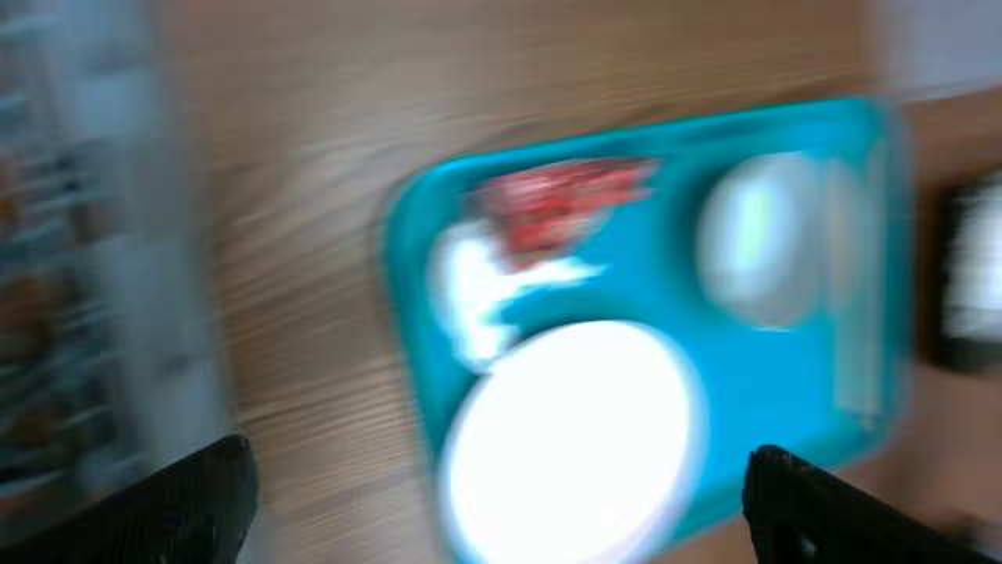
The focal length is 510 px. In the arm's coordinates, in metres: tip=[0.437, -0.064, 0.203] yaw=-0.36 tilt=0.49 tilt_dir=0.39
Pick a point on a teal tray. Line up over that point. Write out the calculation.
Teal tray: at (767, 368)
Going straight down, the gripper lands at: (365, 298)
Error right in the picture ≈ 0.315 m
Error up in the picture ≈ -0.073 m
Picture right, in the arm's axes = (cos(yaw), sin(yaw)) = (cos(-0.36), sin(-0.36)) = (0.936, -0.352)
Picture up, in the arm's axes = (-sin(yaw), cos(yaw)) = (0.352, 0.936)
Move = error right * picture right + error up * picture up = 0.315 * (0.936, -0.352) + (-0.073) * (0.352, 0.936) = (0.269, -0.179) m
New position = tip + move = (0.437, -0.064) + (0.269, -0.179) = (0.706, -0.243) m
Length of the move = sqrt(0.269^2 + (-0.179)^2) = 0.323 m
Lined up to begin with (within 0.02 m)? 0.323 >= 0.02, so no
